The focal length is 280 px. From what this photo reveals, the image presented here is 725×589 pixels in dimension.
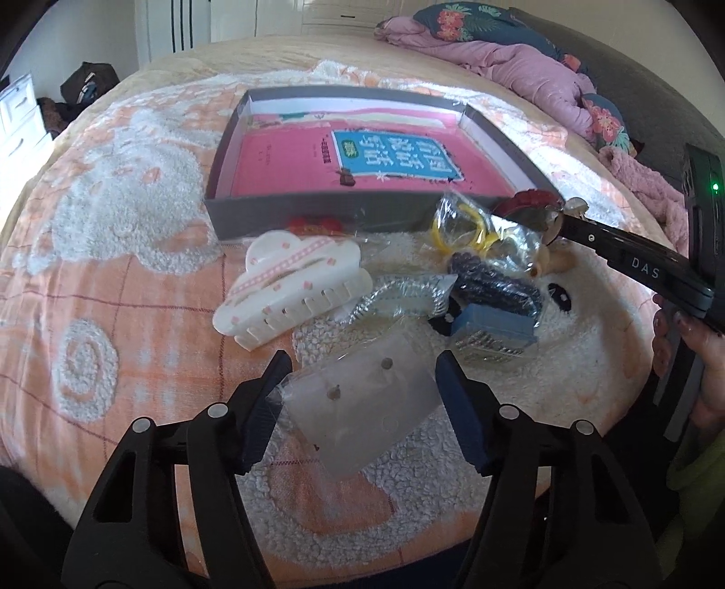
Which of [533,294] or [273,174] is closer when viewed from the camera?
[533,294]

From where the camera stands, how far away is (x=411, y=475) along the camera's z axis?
0.112m

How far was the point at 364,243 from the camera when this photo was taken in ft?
0.614

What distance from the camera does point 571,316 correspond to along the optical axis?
17.9 cm

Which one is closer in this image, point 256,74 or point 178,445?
point 178,445

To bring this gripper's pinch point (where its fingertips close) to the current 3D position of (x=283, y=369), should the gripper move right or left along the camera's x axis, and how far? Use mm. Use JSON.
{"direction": "left", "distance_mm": 30}

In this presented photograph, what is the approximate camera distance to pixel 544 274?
0.203m

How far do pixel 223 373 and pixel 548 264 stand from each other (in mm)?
254

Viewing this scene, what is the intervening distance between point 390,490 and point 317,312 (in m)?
0.095

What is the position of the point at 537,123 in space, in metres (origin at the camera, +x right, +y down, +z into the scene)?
(0.392, -0.369, 0.451)

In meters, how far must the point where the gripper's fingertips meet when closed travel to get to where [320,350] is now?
0.023

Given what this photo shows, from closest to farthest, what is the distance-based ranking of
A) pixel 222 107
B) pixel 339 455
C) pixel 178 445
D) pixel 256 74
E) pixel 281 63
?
1. pixel 178 445
2. pixel 339 455
3. pixel 222 107
4. pixel 256 74
5. pixel 281 63

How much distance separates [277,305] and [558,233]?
0.638 ft

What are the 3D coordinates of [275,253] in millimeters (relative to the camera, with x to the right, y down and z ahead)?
(-42, -17, 132)

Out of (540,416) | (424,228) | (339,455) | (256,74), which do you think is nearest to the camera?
(339,455)

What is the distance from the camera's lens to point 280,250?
13.2 cm

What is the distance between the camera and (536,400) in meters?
0.136

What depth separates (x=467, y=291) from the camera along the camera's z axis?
15.2cm

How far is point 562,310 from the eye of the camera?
0.596 feet

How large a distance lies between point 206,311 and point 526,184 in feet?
1.054

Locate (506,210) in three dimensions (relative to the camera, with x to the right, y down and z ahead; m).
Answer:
(0.106, -0.057, 0.180)

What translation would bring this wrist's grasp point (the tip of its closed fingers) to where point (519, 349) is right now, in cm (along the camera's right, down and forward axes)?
(8.6, -0.2, 0.2)

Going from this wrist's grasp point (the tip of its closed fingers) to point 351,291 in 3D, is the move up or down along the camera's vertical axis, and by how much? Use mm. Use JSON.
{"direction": "up", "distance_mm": 34}

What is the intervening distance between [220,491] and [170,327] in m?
0.117

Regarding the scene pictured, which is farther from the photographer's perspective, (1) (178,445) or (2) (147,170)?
(2) (147,170)

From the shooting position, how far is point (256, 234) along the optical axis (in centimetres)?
16.8

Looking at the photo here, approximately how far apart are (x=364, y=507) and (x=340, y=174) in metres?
0.238
